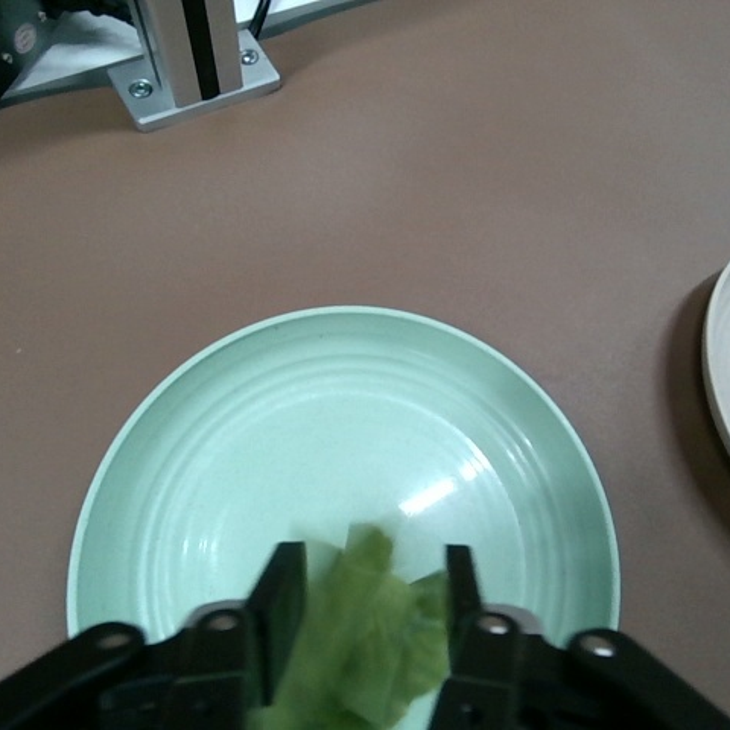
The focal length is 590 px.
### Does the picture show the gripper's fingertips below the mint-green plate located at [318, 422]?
yes

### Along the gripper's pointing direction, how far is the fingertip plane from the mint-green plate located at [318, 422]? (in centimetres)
about 8.1cm

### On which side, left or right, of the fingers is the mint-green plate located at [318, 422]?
left

